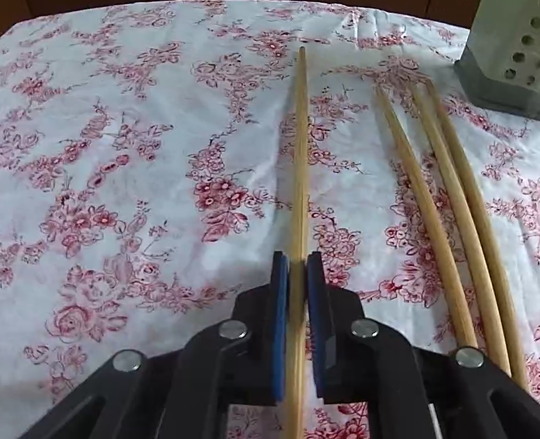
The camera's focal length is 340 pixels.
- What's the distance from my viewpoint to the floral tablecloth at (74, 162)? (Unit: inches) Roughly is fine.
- 6 inches.
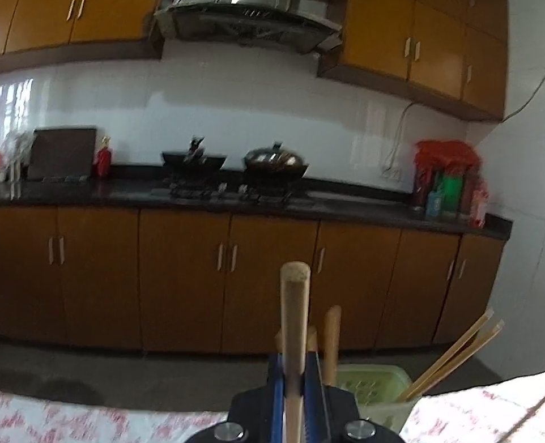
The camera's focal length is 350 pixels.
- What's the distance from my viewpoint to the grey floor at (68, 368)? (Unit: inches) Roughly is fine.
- 53 inches.
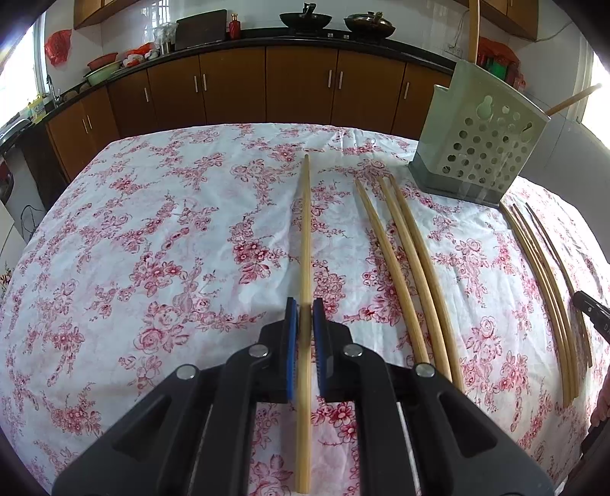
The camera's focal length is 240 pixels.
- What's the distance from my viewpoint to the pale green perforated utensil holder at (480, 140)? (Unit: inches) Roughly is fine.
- 6 inches.
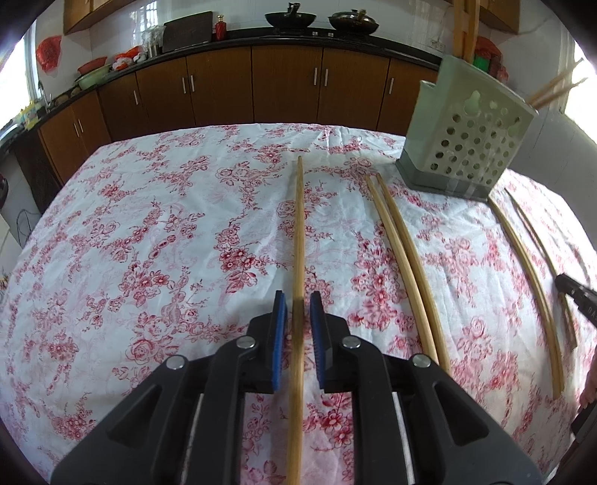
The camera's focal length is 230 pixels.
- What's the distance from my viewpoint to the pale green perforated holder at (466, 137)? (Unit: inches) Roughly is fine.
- 6 inches.
